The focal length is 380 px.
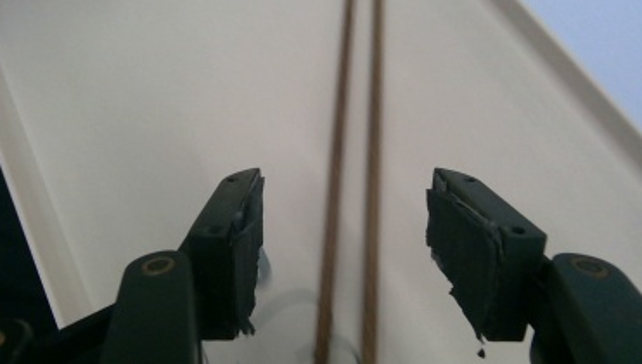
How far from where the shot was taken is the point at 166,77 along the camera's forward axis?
0.671 ft

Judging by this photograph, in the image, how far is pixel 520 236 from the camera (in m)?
0.070

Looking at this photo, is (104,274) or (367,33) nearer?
(104,274)

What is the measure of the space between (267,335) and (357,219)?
0.067 m

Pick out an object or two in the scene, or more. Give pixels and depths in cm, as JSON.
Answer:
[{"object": "chopsticks", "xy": [374, 184], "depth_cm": 18.4}]

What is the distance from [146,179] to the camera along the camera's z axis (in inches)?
7.49

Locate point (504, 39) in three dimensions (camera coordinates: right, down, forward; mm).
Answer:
(96, -75, 197)

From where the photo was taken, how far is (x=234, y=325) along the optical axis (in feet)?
0.242

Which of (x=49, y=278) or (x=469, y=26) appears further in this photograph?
(x=469, y=26)

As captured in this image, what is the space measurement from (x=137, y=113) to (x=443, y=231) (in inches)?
6.87

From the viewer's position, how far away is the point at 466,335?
0.167 m

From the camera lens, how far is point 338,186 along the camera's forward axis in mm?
185

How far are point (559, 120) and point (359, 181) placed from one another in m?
0.103

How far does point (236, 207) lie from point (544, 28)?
0.189 metres

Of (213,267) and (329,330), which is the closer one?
(213,267)

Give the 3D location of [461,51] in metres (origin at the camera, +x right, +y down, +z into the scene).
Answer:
(0.074, -0.069, 0.197)

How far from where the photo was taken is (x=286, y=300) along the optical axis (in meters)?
0.174

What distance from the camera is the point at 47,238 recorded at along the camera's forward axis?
0.180 meters
